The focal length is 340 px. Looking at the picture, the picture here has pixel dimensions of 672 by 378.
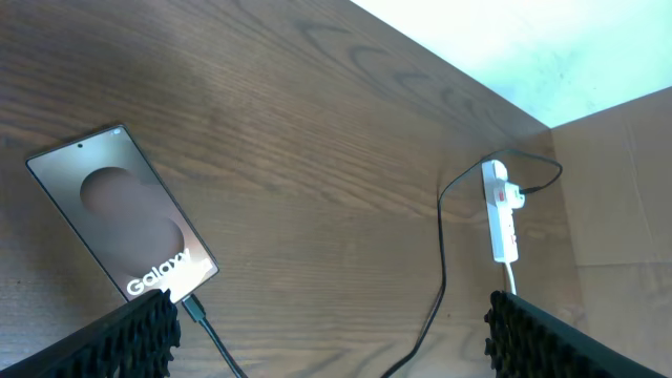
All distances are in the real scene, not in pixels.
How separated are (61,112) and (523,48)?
0.776m

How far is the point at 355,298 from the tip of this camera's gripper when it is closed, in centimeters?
36.0

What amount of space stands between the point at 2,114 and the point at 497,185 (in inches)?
28.08

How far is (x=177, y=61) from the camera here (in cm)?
35.9

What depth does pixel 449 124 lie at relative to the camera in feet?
2.219

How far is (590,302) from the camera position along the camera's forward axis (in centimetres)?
89.8

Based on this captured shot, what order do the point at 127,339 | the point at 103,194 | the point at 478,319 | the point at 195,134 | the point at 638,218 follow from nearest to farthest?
the point at 127,339
the point at 103,194
the point at 195,134
the point at 478,319
the point at 638,218

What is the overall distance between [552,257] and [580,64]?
1.509 feet

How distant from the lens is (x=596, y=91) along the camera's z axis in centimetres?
86.0

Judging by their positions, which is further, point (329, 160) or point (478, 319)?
point (478, 319)

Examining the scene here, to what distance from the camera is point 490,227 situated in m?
0.681

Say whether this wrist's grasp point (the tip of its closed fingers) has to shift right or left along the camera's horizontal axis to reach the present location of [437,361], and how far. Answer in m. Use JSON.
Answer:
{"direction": "right", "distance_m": 0.147}

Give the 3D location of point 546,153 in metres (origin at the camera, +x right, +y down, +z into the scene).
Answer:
(0.600, -0.104, 0.981)

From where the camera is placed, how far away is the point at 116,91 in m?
0.316

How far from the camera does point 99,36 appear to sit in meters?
0.317

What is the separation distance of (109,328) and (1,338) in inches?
10.34

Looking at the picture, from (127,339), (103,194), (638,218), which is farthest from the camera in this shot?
(638,218)

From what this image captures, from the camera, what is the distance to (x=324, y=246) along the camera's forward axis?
1.400ft

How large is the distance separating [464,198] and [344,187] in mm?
298

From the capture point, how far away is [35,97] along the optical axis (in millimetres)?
278

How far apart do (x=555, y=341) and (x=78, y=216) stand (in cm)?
32.9

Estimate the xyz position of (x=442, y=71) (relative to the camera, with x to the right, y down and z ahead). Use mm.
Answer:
(215, -245, 707)

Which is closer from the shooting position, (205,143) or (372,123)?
(205,143)

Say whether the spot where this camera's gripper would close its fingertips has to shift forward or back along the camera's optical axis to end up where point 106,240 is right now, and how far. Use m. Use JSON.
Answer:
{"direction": "forward", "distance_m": 0.189}

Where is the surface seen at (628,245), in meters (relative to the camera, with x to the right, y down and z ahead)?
(0.730, 0.140, 0.852)

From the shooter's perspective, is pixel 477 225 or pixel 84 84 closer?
pixel 84 84

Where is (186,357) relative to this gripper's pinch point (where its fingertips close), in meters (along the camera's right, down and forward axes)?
(-0.137, 0.118, 0.211)
